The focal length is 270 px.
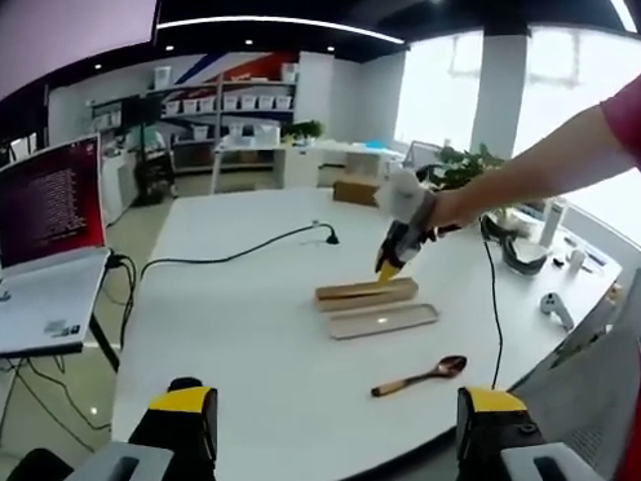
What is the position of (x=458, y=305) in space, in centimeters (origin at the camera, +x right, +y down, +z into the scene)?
(31.9, 14.8, 56.4)

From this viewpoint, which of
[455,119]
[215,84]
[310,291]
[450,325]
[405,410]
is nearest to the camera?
[405,410]

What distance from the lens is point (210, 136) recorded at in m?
5.18

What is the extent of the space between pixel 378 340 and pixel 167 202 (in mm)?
4151

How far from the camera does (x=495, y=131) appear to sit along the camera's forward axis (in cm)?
246.5

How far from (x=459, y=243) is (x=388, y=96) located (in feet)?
15.80

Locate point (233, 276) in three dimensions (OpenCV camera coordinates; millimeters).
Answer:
(-208, 81, 623)

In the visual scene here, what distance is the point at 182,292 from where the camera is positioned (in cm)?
54.7

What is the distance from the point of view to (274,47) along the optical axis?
16.227 feet

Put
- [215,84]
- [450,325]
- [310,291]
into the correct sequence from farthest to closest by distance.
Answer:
[215,84], [310,291], [450,325]

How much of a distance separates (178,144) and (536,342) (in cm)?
624.3

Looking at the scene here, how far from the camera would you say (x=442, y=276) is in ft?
2.23

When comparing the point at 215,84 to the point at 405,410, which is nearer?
the point at 405,410

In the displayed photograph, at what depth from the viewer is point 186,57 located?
4.56 meters

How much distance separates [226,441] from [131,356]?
0.24 meters

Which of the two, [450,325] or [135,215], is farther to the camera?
[135,215]

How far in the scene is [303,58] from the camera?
5122 mm

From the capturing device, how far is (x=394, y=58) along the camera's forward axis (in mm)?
4368

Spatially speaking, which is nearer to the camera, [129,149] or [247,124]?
[129,149]

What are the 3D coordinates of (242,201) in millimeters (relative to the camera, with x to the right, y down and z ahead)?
(-334, -170, 1126)

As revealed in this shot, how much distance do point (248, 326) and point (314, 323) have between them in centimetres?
12.4

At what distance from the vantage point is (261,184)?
13.717ft

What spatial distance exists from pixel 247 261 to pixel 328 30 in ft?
18.71
